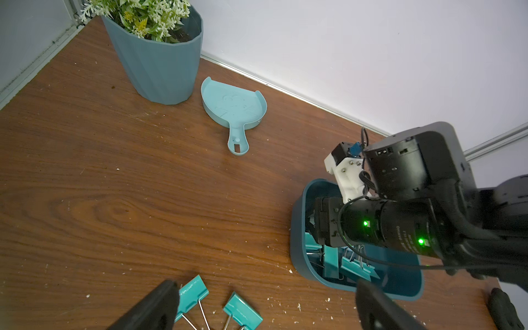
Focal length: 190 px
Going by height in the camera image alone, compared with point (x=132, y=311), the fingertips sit higher.
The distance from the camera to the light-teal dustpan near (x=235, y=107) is 41.6 cm.
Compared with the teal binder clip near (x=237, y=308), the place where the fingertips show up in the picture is higher.
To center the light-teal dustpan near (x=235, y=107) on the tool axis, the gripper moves 6.4 cm to the left and 2.9 cm up.
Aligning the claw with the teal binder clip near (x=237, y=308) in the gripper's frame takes 3.7 cm to the left and 18.0 cm down.
